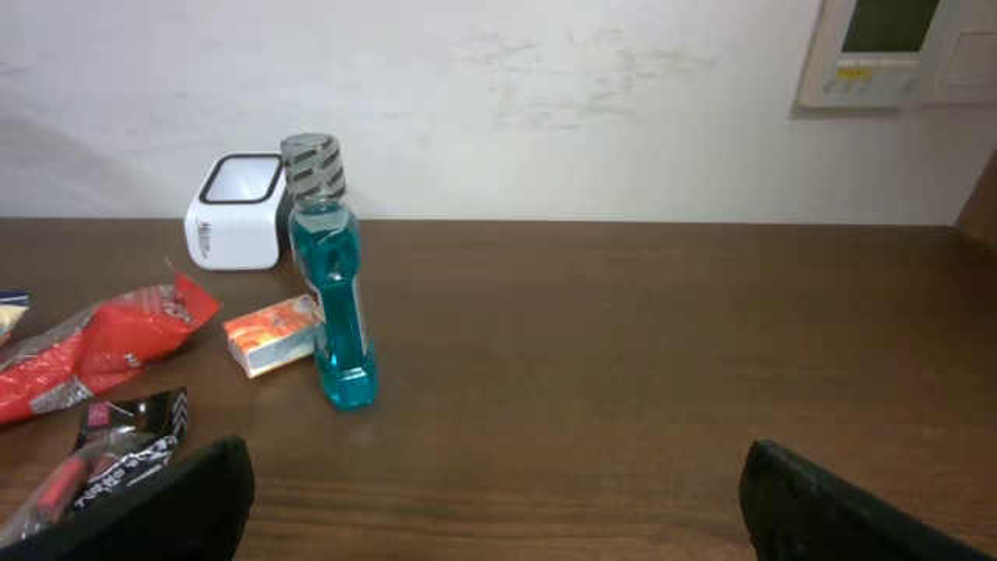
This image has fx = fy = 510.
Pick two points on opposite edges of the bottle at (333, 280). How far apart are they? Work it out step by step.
Physical size ≈ 17.7 cm
Edge pixels: (304, 135), (359, 407)
Apparent size = √((359 - 304)² + (407 - 135)²) = 278 px
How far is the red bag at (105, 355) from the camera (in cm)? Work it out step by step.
Physical size ≈ 5.6 cm
Edge pixels: (84, 310), (118, 382)
Apparent size = √((118 - 84)² + (382 - 310)²) = 80 px
Distance from the camera = focal length · physical size / apparent size = 510 · 5.6 / 80 = 35.7 cm
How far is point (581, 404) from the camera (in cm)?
34.7
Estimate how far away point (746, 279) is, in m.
0.50
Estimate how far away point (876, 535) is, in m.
0.06
